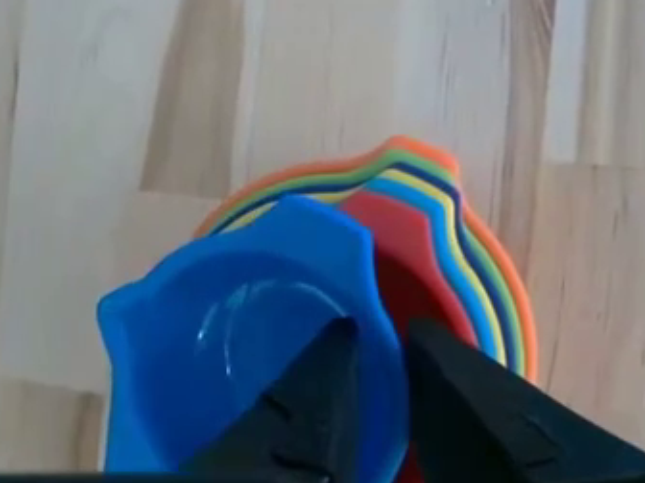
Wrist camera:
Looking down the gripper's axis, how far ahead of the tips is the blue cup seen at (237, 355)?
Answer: 0.2 inches
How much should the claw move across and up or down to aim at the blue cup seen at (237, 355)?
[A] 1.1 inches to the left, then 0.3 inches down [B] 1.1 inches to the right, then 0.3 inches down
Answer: [A]
